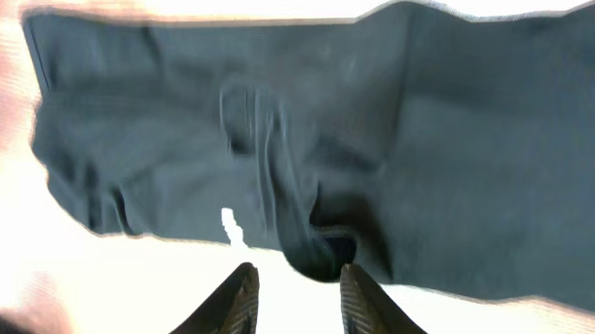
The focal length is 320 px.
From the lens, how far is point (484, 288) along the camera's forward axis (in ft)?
0.664

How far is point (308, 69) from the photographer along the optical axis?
0.207 metres

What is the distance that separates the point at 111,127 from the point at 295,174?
0.437ft

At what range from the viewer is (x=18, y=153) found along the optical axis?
32.8cm

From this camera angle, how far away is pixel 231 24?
22.3cm

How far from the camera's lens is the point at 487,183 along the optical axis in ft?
0.617

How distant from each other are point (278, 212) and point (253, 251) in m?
0.062

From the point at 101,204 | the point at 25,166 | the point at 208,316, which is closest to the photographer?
the point at 208,316

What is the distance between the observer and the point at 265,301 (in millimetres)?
267

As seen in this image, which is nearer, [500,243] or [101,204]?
[500,243]

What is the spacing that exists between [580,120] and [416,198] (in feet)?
0.313

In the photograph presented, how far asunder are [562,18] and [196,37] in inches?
8.81

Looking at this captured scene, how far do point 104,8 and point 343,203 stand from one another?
0.809 ft

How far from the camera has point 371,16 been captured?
0.193 metres

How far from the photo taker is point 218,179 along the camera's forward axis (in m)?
0.232

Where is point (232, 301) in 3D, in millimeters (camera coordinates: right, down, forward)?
(-14, 29, 68)

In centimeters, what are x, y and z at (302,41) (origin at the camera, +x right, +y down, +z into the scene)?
(0.3, -8.3, 20.9)

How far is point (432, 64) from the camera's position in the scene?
186mm

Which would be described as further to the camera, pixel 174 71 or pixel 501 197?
pixel 174 71

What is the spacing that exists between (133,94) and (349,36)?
6.07 inches

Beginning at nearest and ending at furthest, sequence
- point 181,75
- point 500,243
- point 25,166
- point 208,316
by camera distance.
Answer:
point 208,316, point 500,243, point 181,75, point 25,166

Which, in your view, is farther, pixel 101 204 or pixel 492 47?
pixel 101 204

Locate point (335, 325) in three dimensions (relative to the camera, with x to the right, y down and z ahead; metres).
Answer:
(0.030, 0.126, 0.250)
